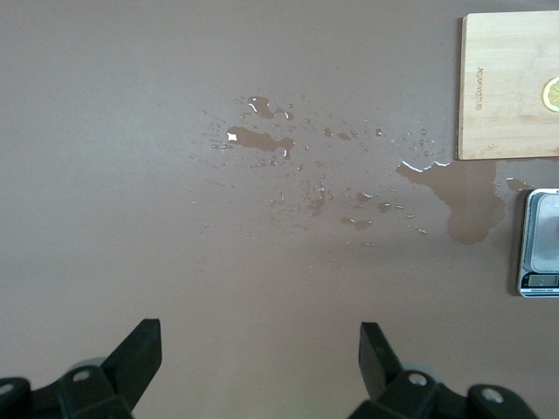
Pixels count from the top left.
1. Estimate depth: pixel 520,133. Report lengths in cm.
58.5 centimetres
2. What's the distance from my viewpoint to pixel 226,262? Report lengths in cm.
62.1 centimetres
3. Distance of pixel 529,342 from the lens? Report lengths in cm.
66.3 centimetres
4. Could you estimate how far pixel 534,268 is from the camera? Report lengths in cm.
60.1 centimetres
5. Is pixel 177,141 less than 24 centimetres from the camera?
No
